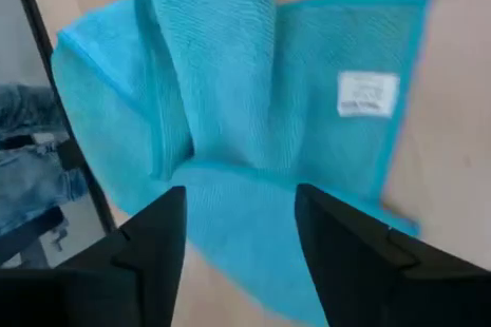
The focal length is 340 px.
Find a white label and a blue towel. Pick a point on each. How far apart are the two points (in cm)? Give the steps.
White label: at (369, 89), depth ≈ 17.4 cm
Blue towel: at (232, 91), depth ≈ 17.8 cm
Difference in the image plane ≈ 6.9 cm
Depth difference = 17.8 - 17.4 = 0.4 cm
Straight-line distance = √(difference in the image plane² + depth difference²) = √(6.9² + 0.4²) = 6.9 cm
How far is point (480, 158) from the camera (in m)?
0.158
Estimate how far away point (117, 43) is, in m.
0.233
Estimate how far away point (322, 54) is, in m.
0.175
